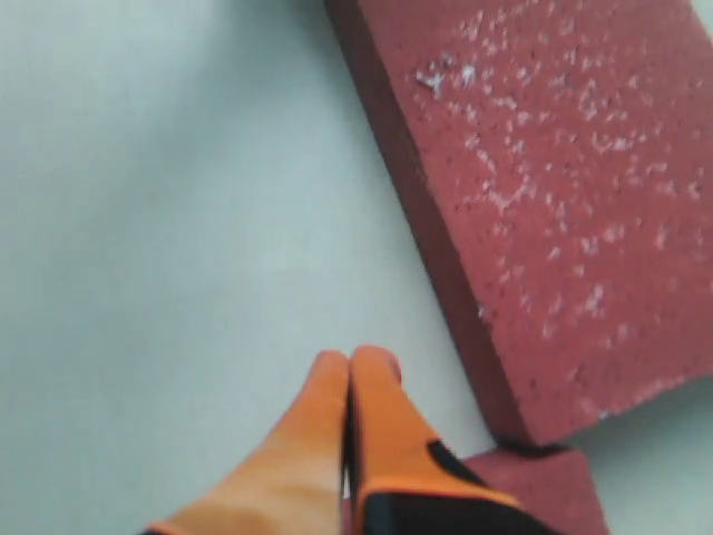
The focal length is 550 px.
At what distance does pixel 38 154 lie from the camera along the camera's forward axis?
234 mm

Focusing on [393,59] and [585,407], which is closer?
[585,407]

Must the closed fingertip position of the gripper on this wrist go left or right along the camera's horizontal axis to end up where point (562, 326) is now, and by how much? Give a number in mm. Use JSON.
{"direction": "right", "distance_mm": 70}

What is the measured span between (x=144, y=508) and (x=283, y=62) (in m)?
0.189

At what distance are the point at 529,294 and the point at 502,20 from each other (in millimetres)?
110

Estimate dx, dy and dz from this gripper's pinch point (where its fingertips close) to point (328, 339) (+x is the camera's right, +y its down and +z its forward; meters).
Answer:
(-0.010, 0.006, 0.098)

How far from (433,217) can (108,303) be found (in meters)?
0.132

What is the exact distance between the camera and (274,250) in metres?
0.226

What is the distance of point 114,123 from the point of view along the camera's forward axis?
0.239 meters

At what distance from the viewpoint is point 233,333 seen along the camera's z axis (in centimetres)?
21.7

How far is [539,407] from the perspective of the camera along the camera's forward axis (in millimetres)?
179

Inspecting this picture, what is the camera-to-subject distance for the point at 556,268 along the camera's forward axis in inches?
7.54

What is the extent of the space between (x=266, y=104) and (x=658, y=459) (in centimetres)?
21.6

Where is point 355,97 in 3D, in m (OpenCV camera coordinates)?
(0.001, -0.066, 0.247)

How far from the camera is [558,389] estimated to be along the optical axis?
0.591 ft

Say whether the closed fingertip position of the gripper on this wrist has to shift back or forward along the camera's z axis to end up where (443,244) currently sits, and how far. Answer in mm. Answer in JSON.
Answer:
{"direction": "forward", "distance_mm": 82}

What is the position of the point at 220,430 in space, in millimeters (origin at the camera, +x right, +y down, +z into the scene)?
(-50, 70, 207)

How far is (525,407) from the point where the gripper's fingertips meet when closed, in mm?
84

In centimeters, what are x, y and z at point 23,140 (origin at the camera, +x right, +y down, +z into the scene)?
(-14.0, -4.4, 23.5)

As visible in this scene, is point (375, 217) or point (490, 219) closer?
point (490, 219)

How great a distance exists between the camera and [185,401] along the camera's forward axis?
0.687 feet

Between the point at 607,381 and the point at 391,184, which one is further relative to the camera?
the point at 391,184

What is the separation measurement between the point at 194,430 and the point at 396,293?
9.3 centimetres

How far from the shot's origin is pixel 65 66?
0.807 ft

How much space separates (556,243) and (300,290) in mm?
99
